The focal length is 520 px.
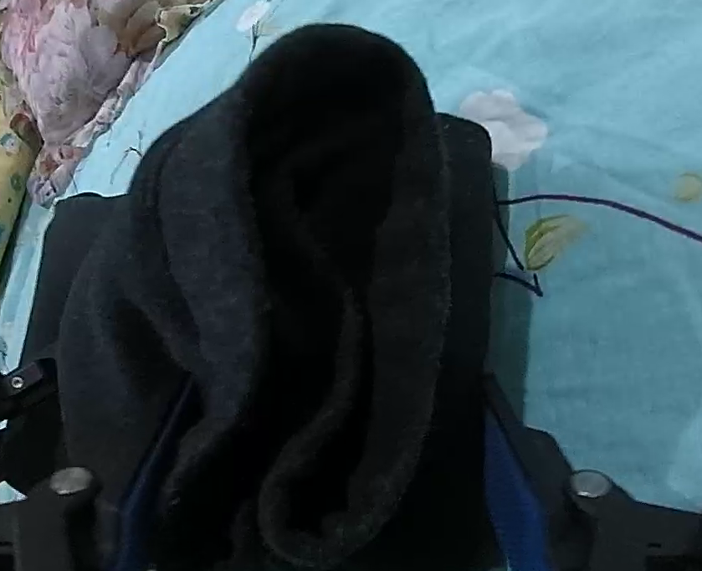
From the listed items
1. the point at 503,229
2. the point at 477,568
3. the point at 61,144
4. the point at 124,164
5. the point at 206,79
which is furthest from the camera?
the point at 61,144

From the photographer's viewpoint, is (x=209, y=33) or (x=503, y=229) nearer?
(x=503, y=229)

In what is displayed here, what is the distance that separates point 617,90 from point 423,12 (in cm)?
10.7

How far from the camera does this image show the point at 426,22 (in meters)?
0.19

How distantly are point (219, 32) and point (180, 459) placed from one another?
1.100 ft

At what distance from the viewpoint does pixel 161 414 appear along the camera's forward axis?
0.303 ft

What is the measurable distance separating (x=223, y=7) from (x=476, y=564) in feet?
1.29

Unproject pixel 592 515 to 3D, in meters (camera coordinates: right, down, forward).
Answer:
(0.038, 0.037, 0.070)

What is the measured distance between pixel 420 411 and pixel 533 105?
9.7 centimetres

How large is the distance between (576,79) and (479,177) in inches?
1.66

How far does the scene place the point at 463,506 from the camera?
103 millimetres

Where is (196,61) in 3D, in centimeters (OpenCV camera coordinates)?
(-11.6, -16.7, 34.8)

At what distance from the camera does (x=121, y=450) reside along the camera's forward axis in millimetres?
85

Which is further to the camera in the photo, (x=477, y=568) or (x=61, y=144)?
(x=61, y=144)

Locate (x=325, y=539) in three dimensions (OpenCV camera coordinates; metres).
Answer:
(-0.004, 0.048, 0.088)

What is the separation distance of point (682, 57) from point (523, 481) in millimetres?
105

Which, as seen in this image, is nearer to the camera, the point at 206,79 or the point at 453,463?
the point at 453,463

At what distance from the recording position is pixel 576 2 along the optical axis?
0.13m

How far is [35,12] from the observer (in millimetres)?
436

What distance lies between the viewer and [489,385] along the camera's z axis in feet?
0.35

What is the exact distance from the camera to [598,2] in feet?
0.41

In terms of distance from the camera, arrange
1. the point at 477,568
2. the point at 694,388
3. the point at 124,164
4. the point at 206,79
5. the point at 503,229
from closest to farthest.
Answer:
the point at 694,388
the point at 477,568
the point at 503,229
the point at 206,79
the point at 124,164

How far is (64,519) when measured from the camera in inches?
2.57
